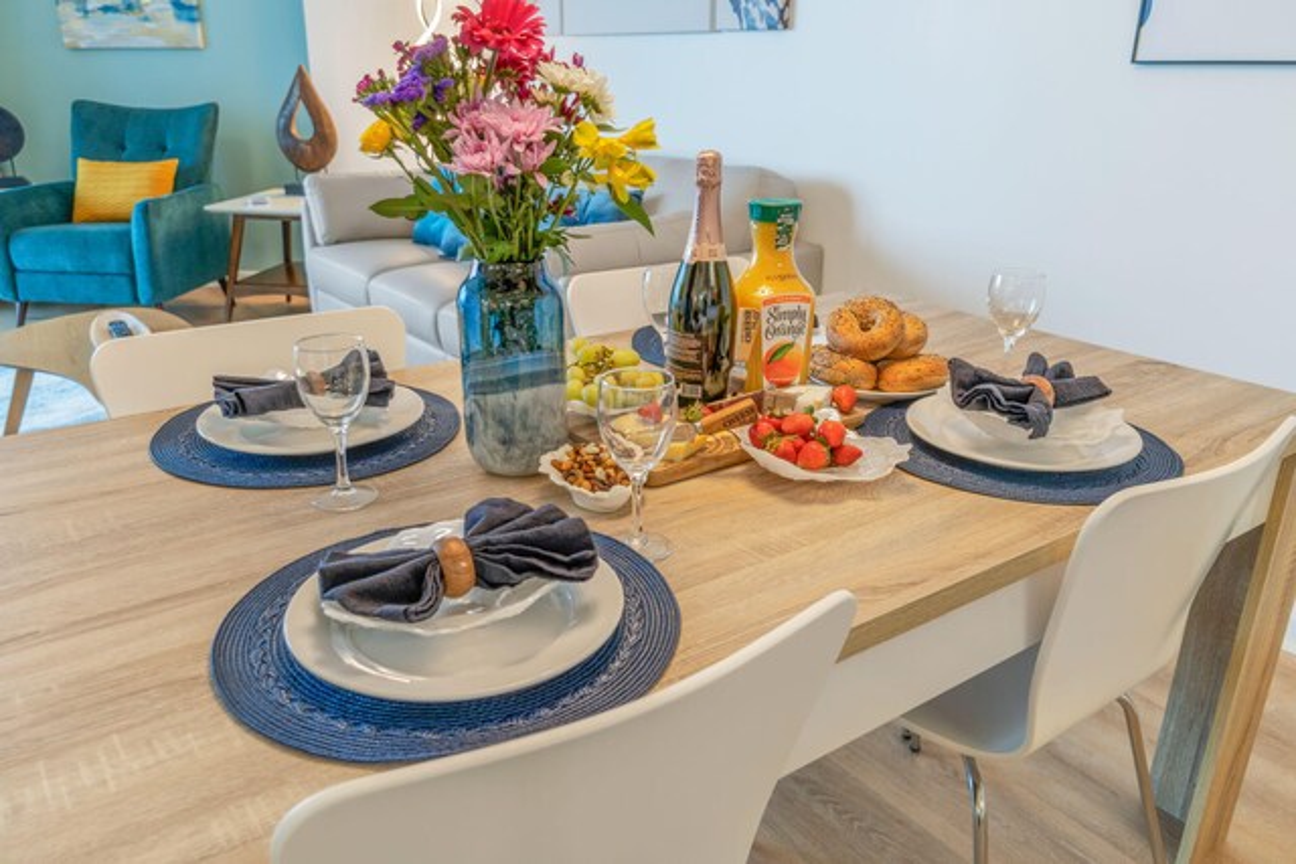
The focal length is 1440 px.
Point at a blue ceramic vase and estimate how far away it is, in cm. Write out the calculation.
Position in the image: (513, 365)
Endpoints: (509, 264), (517, 474)
Apparent size = sqrt((517 - 509)^2 + (474 - 264)^2) = 210 px
True size: about 22.1 cm
Distance from the camera = focal length * true size / apparent size = 1440 * 22.1 / 210 = 151.5 cm
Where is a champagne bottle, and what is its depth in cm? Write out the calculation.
Position in the image: (701, 300)
Endpoints: (697, 413), (709, 150)
Apparent size = sqrt((709 - 697)^2 + (413 - 150)^2) = 263 px
True size: about 30.9 cm
Distance from the camera = focal length * true size / apparent size = 1440 * 30.9 / 263 = 169.2 cm
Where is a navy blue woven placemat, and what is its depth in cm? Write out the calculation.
Position in the image: (430, 725)
Endpoints: (219, 693), (673, 652)
Apparent size = sqrt((673 - 219)^2 + (693 - 652)^2) = 456 px
True size: about 35.5 cm
Distance from the camera = focal length * true size / apparent size = 1440 * 35.5 / 456 = 112.1 cm
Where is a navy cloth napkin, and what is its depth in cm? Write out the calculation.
Position in the image: (493, 559)
Endpoints: (320, 593), (588, 533)
Apparent size = sqrt((588 - 320)^2 + (593 - 533)^2) = 275 px
True size: about 22.7 cm
Distance from the camera = focal length * true size / apparent size = 1440 * 22.7 / 275 = 118.9 cm
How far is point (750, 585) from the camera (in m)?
1.305
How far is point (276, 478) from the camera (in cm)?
154.1
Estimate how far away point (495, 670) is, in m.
1.143
